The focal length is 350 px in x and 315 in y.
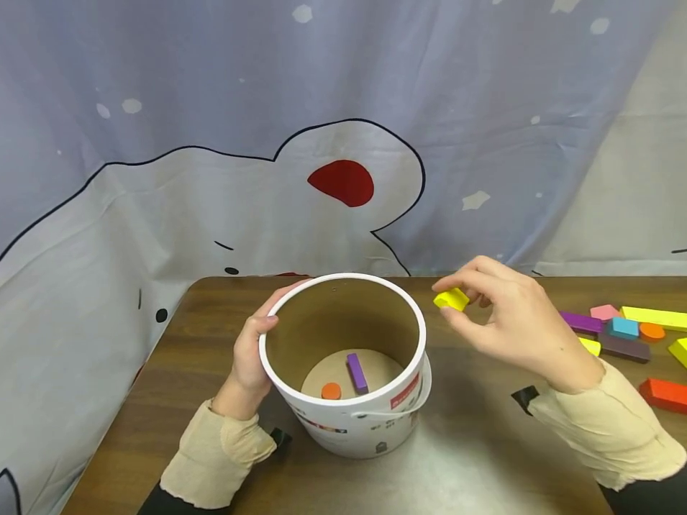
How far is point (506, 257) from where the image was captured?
64.7cm

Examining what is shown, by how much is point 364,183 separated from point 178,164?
0.29m

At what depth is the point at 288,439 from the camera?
1.409 feet

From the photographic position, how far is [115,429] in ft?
1.74

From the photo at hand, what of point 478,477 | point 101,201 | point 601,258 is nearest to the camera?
point 478,477

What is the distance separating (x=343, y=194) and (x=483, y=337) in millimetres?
322

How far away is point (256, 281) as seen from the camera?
767mm

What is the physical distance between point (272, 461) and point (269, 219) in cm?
41.7

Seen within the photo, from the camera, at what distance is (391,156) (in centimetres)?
49.3

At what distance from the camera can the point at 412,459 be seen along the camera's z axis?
0.46 meters

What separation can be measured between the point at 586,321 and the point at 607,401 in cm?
33.8

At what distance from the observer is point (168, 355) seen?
60.9 cm

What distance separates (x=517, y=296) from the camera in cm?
32.8

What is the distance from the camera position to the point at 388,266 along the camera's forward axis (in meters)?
0.68

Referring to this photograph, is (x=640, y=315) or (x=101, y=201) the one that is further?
(x=640, y=315)

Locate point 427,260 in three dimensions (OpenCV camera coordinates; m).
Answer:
(0.153, 0.006, 0.663)

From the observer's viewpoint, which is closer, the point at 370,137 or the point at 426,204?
the point at 370,137

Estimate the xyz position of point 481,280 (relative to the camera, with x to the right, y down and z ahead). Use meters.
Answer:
(0.133, 0.025, 0.351)

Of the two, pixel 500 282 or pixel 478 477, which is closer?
pixel 500 282

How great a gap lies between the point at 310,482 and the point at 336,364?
17.3cm

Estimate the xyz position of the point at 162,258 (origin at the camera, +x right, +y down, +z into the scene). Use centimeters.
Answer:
(-34.5, 0.2, 65.1)

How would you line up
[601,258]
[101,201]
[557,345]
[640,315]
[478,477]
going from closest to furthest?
[557,345], [478,477], [101,201], [640,315], [601,258]

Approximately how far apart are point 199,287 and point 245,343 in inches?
17.54
